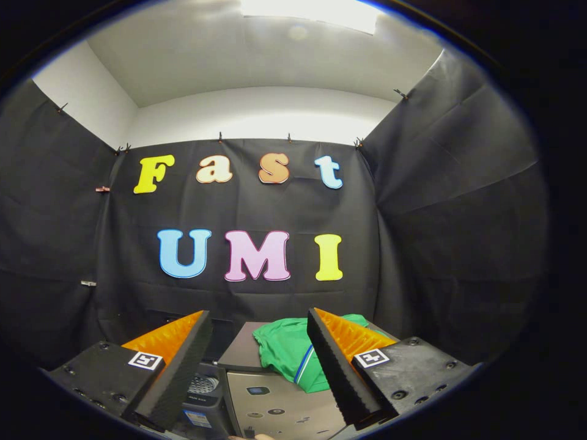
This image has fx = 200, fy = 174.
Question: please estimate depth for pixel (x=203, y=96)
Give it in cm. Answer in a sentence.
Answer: The range from the camera to pixel (x=203, y=96) is 162.1 centimetres.

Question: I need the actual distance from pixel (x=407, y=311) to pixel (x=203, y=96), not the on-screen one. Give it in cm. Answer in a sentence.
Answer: The estimated distance from pixel (x=203, y=96) to pixel (x=407, y=311) is 272.2 centimetres.

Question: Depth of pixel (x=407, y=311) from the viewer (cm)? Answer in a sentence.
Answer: The distance from the camera to pixel (x=407, y=311) comes out to 82.8 centimetres.

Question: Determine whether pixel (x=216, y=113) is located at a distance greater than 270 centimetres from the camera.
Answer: no

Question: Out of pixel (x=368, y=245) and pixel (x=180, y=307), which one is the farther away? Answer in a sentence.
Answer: Measured from the camera, the farther of pixel (x=368, y=245) and pixel (x=180, y=307) is pixel (x=368, y=245).

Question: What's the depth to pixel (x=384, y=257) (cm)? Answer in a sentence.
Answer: Pixel (x=384, y=257) has a depth from the camera of 109.7 centimetres.

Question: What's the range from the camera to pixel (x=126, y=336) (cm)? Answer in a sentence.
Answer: The distance from the camera to pixel (x=126, y=336) comes out to 65.8 centimetres.

